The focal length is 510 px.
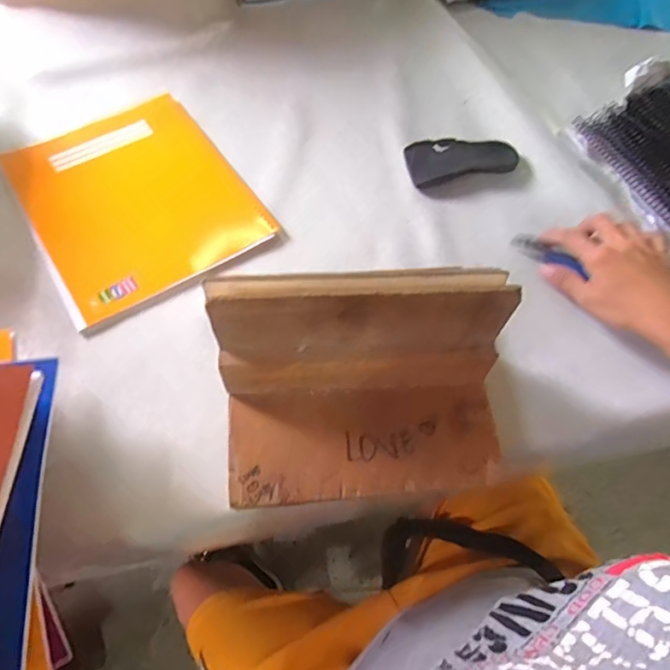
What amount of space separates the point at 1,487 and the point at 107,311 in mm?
192

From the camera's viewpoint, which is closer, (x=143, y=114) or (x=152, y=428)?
(x=152, y=428)

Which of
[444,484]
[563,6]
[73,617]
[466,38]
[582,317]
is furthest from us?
[73,617]

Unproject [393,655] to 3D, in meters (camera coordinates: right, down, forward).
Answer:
(0.047, 0.255, 0.409)

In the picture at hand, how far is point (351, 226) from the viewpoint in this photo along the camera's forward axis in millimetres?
524

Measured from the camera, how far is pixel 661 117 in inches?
22.22

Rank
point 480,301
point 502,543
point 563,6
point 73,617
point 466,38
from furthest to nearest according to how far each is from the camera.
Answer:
point 73,617
point 563,6
point 466,38
point 502,543
point 480,301

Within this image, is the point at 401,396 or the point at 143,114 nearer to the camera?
the point at 401,396

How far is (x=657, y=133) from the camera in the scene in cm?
55.9

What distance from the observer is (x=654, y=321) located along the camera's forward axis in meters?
0.40

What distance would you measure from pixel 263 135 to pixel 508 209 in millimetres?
279

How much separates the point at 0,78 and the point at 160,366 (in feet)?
1.53

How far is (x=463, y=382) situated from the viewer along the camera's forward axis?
41.2cm

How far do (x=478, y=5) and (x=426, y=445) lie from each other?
625 millimetres

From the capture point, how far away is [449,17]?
2.213 ft

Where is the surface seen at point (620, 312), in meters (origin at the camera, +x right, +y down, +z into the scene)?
(0.230, -0.018, 0.415)

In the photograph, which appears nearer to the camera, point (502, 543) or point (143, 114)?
point (502, 543)

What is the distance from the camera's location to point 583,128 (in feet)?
1.94

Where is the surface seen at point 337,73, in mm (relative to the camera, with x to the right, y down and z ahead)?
(4, -316, 622)

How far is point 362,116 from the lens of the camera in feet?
1.92

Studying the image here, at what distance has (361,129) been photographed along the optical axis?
0.58 m

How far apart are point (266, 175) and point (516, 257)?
27.3 centimetres

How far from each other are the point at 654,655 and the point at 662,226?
42.1 centimetres
